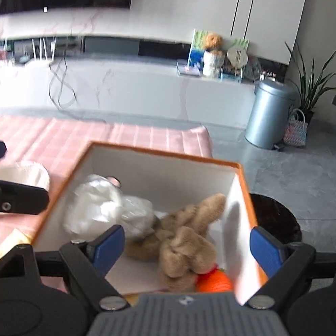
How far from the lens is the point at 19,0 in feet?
4.039

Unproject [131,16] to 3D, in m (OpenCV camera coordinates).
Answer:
(-0.256, -0.988, 1.442)

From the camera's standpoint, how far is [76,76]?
1435mm

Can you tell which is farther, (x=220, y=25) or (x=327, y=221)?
(x=220, y=25)

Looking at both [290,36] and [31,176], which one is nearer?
[31,176]

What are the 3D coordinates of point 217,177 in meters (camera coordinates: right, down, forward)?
(0.068, 0.014, 0.344)

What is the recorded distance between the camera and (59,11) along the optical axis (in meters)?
1.390

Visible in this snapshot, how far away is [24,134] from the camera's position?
53.4 centimetres

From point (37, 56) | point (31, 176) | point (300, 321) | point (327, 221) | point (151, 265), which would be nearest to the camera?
point (300, 321)

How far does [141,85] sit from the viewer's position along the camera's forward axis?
58.15 inches

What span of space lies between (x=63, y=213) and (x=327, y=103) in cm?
214.5

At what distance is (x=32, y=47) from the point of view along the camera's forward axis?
4.943ft

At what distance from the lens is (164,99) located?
1533mm

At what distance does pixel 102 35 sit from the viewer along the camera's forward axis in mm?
1514

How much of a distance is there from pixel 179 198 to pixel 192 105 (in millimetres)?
1267

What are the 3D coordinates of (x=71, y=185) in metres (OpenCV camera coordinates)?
(-0.109, 0.019, 0.271)

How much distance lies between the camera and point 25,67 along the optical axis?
4.521ft

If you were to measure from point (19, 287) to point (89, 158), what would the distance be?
0.888 feet

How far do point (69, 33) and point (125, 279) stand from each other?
5.695ft

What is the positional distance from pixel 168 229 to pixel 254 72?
1575 millimetres

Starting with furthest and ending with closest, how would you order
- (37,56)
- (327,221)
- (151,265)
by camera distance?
1. (37,56)
2. (327,221)
3. (151,265)

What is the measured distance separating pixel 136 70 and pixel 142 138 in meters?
1.027

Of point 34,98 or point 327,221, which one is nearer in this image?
point 327,221
